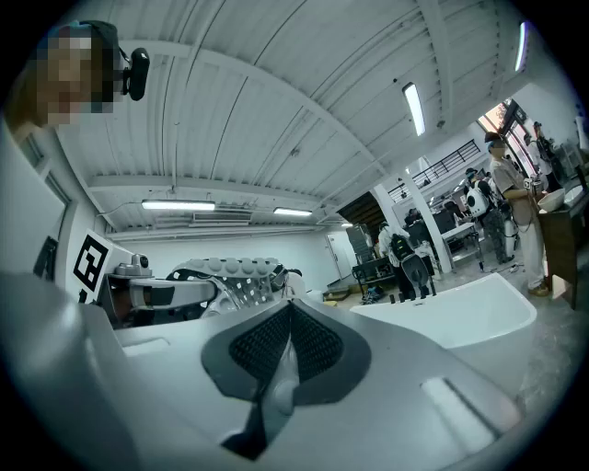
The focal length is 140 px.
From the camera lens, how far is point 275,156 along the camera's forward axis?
2.04 meters

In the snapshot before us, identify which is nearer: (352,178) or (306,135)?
(306,135)

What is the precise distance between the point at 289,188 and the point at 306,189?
0.49m

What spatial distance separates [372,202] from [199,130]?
4756 millimetres

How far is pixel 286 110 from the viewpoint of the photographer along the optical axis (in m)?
1.38

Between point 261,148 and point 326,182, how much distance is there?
1824 mm

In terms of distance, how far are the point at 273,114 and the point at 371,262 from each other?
3.54m

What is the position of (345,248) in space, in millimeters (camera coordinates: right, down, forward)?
(2421, 862, 6177)

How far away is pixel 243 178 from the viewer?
2254 millimetres

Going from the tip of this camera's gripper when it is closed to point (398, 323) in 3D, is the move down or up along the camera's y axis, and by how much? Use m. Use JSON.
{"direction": "down", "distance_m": 0.666}

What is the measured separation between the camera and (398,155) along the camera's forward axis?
265.3 centimetres

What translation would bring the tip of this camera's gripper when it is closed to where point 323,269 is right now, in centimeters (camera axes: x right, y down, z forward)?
(115.1, 146.0, 499.1)

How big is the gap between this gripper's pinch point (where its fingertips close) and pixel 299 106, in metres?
2.00

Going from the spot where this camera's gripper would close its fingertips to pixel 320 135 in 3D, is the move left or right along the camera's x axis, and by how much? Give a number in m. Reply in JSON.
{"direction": "right", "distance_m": 0.425}

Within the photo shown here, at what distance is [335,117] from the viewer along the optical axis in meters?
1.59

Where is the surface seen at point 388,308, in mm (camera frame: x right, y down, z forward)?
(907, 746, 1062)

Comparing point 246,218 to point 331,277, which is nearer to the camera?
point 246,218

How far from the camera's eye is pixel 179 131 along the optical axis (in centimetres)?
112.0

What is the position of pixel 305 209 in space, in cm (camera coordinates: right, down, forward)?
(35.7, -64.5, 419.8)

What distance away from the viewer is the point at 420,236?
2609mm

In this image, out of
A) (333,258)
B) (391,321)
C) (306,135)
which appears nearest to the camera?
(391,321)

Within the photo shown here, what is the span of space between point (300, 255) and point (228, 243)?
2381mm

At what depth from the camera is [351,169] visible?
2895 millimetres

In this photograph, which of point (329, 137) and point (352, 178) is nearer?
point (329, 137)

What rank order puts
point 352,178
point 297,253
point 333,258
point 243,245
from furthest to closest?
1. point 333,258
2. point 297,253
3. point 243,245
4. point 352,178

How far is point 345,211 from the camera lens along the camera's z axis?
4.72m

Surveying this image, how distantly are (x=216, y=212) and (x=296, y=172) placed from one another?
1.80 m
